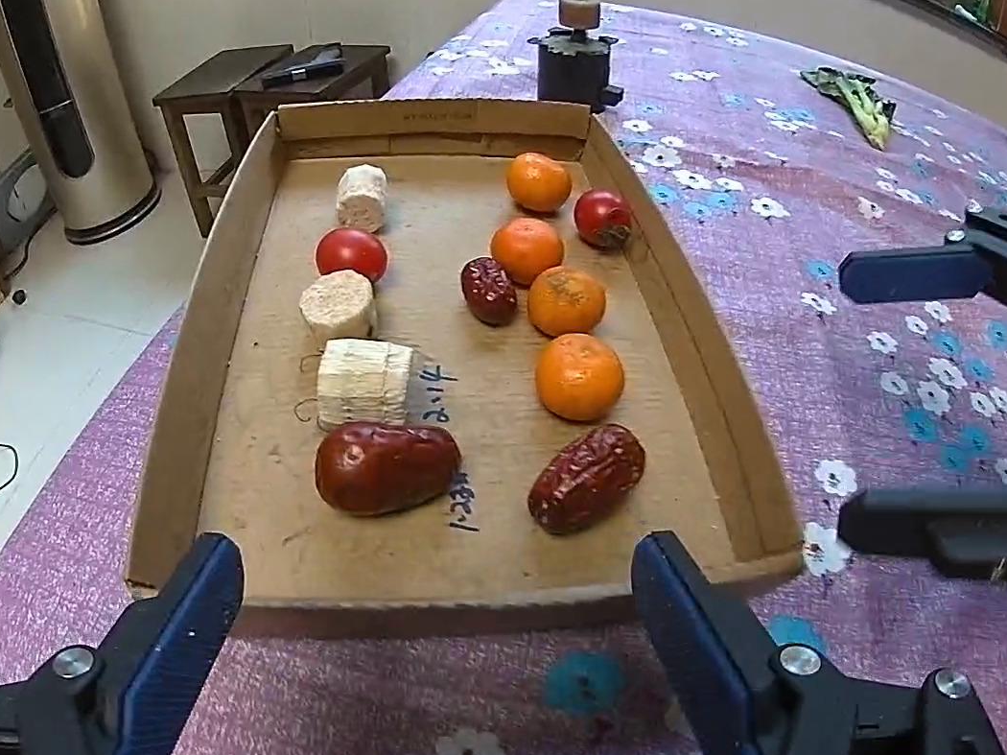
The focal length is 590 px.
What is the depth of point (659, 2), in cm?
110.9
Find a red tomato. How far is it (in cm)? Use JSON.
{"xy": [350, 255], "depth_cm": 25.2}
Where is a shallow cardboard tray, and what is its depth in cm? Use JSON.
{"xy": [714, 385], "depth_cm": 21.4}
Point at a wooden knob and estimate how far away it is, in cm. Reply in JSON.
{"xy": [579, 11], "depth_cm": 37.4}
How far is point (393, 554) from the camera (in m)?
0.190
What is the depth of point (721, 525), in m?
0.194
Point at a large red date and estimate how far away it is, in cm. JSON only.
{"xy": [386, 468], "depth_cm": 18.4}
